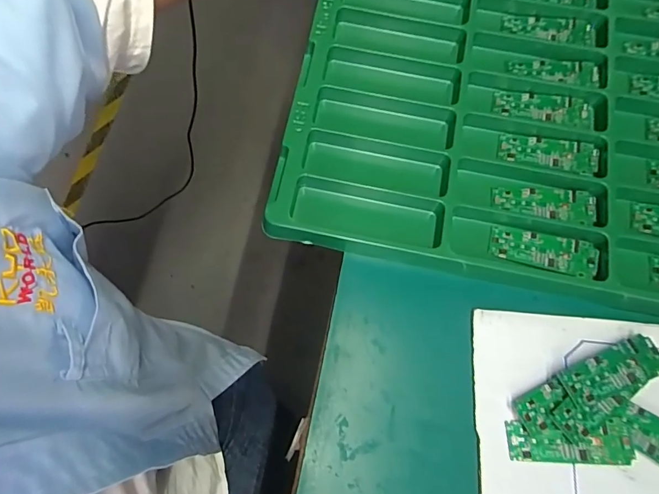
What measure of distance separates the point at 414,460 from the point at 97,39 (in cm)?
34.0

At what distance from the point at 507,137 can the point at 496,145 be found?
1.1 cm

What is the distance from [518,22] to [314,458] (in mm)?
410

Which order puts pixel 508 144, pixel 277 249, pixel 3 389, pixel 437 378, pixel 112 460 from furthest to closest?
pixel 277 249, pixel 508 144, pixel 437 378, pixel 112 460, pixel 3 389

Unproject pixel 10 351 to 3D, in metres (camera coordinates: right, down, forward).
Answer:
(-0.133, 0.044, 0.163)

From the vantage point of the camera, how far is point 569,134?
376mm

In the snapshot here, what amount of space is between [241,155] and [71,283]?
1027 mm

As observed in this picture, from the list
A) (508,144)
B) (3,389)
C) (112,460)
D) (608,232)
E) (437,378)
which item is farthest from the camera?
(508,144)

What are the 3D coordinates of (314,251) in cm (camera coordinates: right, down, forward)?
(-3.9, 1.5, 101.4)

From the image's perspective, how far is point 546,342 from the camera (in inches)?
12.58

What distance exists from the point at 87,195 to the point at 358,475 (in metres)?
1.121

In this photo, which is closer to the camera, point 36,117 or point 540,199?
point 36,117

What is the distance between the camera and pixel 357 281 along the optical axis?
1.078 feet

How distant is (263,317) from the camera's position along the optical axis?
0.979m

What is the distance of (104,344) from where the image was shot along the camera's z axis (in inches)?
8.59

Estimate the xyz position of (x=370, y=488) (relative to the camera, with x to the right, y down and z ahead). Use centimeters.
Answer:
(2.6, 15.9, 27.3)

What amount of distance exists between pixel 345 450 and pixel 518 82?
326mm

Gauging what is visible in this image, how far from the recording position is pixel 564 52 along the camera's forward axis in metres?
0.408

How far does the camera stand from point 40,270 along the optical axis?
0.599 ft

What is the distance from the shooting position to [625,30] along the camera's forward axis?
42.5 centimetres

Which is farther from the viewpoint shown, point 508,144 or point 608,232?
point 508,144

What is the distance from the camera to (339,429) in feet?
0.932
